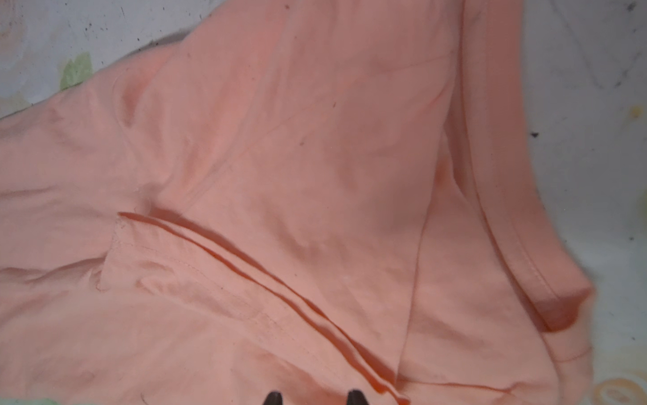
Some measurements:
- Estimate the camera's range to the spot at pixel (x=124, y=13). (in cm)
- 20.7 centimetres
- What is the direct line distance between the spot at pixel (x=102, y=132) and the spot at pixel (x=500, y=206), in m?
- 0.255 metres
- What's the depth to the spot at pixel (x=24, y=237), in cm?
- 25.2 centimetres
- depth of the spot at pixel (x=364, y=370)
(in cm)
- 16.0 centimetres
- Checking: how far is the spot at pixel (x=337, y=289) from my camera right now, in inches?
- 6.5 inches
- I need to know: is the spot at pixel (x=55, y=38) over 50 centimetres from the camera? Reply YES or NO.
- NO
